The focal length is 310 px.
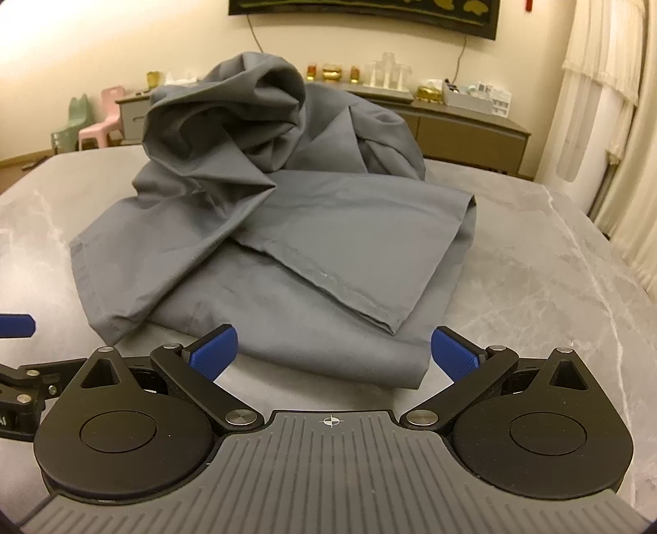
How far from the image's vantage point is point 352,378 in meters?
0.17

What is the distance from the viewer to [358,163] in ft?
1.06

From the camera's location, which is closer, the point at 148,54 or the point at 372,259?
the point at 372,259

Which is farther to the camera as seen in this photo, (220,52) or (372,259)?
(220,52)

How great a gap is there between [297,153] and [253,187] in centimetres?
12.4

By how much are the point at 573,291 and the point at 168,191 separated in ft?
1.45

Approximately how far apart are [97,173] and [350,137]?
0.46m

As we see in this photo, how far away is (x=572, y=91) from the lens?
3.280 ft

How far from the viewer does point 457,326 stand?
224 millimetres

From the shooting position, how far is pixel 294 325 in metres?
0.19

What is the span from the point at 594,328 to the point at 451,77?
5.336 ft

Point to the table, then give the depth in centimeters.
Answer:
(534,288), 26.7 centimeters

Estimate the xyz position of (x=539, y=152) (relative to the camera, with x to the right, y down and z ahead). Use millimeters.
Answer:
(1282, -712, 1520)

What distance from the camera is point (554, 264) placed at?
0.992 feet

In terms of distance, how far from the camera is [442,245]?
25.1cm

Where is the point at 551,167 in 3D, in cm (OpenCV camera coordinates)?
(117.4, -53.4, 130.3)

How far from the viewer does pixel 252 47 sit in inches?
53.34

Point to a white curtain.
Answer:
(608, 103)

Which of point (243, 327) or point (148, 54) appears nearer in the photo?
point (243, 327)

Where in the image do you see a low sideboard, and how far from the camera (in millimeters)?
[464,127], 1234 millimeters
